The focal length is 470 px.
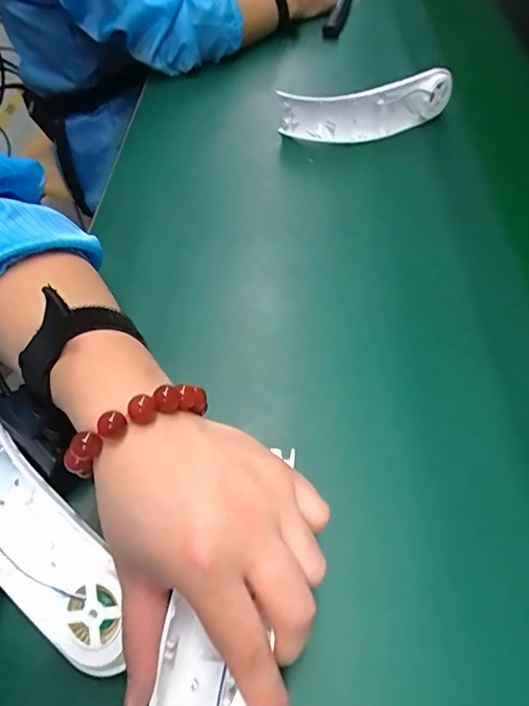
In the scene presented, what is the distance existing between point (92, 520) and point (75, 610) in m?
0.045

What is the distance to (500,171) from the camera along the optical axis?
0.469 m

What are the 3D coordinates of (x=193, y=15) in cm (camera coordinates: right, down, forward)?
(-8.0, -38.4, 53.4)

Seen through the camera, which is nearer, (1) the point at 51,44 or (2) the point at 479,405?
(2) the point at 479,405

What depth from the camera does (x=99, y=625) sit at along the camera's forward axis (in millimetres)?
230

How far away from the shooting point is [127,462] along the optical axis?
8.63 inches

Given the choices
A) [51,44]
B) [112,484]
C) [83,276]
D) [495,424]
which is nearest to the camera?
[112,484]

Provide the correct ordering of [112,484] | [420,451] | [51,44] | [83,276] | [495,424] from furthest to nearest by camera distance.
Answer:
[51,44] → [420,451] → [495,424] → [83,276] → [112,484]

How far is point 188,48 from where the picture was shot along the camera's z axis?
1.813 ft

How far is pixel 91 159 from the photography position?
80.1cm

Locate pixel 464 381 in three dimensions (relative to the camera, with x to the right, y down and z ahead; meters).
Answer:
(0.211, 0.030, 0.494)

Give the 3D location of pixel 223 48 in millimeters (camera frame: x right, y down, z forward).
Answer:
(-51, -378, 581)

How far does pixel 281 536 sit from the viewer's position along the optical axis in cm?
21.3

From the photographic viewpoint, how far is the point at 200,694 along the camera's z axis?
0.224 metres

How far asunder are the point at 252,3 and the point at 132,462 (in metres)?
0.674

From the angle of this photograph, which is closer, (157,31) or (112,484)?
(112,484)

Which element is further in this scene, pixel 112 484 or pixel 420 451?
pixel 420 451

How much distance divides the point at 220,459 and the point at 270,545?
45mm

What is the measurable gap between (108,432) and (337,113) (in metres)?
0.412

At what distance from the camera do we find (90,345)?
0.818ft

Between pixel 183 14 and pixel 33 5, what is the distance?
239mm

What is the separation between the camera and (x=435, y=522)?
19.08 inches

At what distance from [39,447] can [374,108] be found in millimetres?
461
